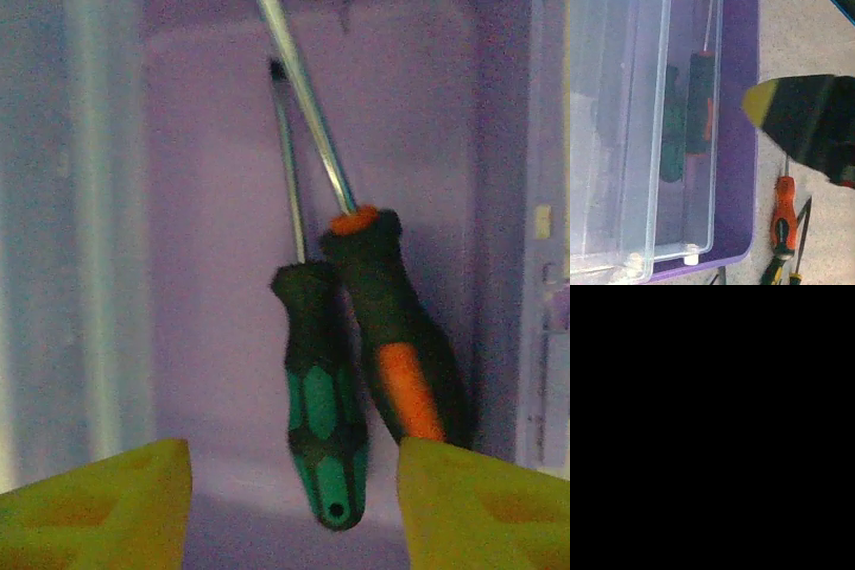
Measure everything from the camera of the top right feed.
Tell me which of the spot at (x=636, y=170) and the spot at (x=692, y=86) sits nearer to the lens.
the spot at (x=636, y=170)

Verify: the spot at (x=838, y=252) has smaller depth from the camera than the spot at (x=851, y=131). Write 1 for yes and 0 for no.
0

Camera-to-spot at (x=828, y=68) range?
69.0cm

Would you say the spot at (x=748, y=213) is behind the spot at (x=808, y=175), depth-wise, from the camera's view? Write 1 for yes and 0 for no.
0

